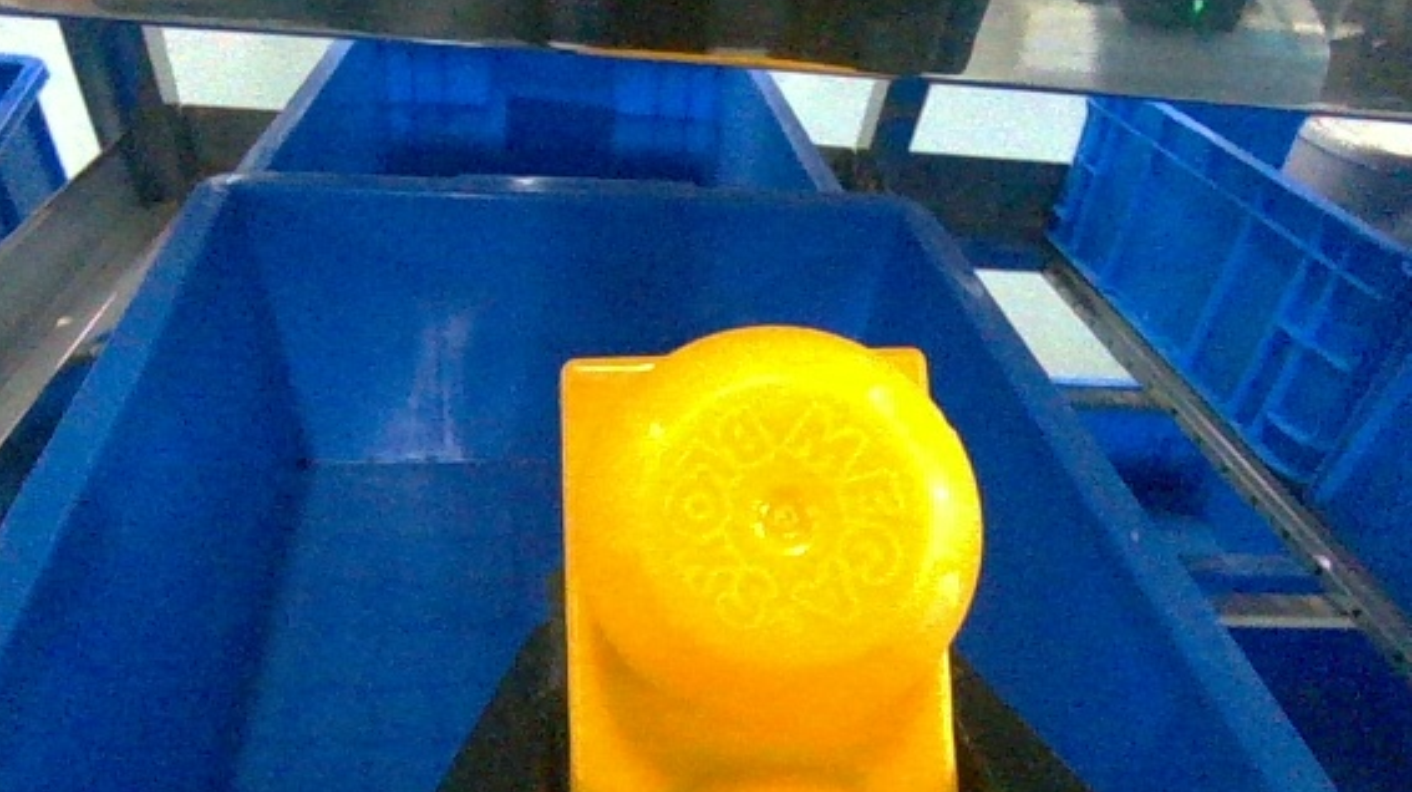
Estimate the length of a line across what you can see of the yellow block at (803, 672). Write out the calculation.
Actual span ≈ 2.8 cm
Edges: (570, 676), (948, 671)
Span in pixels = √((948 - 570)² + (676 - 671)²) = 378 px
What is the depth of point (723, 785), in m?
0.072
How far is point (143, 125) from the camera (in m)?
0.844
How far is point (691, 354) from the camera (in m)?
0.072
